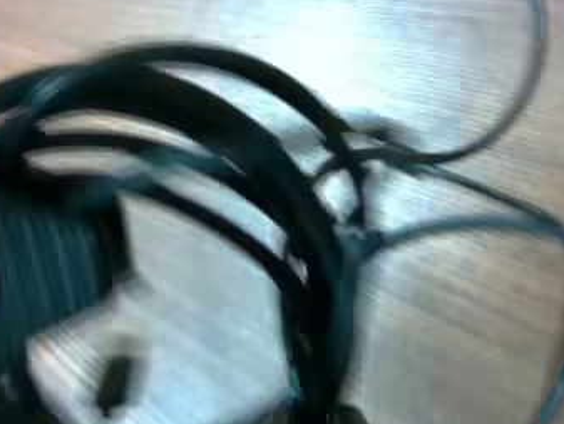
**Question:** From this vantage point, how far off is point 171,0?
Options: 6.0 inches | 13.0 inches
**Answer:** 13.0 inches

**Question:** From this vantage point, how far off is point 51,5?
Options: 33.3 inches | 16.2 inches
**Answer:** 16.2 inches

**Question:** From this vantage point, how far off is point 238,369?
Options: 10.2 inches | 22.1 inches | 2.2 inches | 4.7 inches
**Answer:** 10.2 inches

